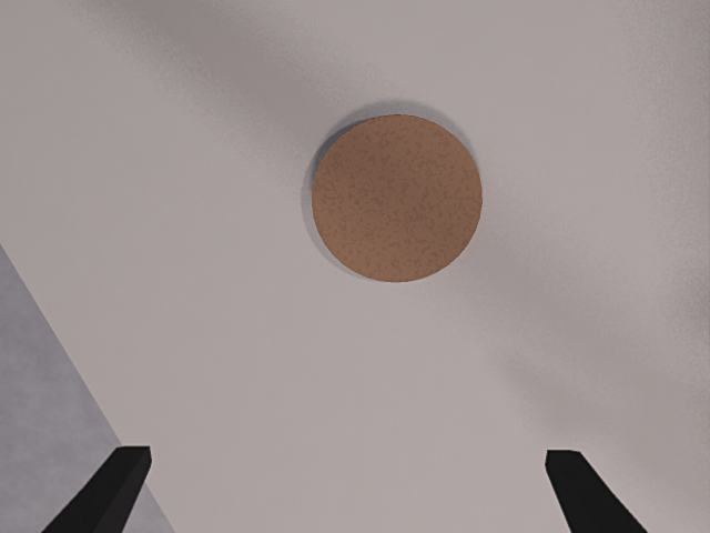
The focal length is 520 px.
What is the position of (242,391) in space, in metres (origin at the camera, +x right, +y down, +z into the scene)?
(-0.078, 0.086, 0.361)

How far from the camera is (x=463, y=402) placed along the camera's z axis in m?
0.35

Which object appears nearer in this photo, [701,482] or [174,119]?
[174,119]

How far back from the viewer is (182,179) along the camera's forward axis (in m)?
0.31

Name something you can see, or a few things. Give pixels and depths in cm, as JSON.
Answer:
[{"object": "coaster", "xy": [396, 198], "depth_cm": 30.4}]

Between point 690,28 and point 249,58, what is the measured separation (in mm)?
231

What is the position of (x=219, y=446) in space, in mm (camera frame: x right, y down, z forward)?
(-98, 130, 378)

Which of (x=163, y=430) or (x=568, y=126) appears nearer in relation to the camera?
(x=568, y=126)

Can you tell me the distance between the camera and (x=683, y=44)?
0.889 ft

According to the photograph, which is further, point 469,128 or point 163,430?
point 163,430

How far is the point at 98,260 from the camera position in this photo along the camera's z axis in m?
0.33

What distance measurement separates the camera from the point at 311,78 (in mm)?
288

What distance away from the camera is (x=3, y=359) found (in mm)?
1247

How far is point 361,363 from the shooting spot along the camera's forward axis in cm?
34.7

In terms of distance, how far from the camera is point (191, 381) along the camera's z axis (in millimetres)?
360

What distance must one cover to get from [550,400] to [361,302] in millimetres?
143

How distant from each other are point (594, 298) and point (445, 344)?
0.312 ft

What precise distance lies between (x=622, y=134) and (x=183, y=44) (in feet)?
0.81
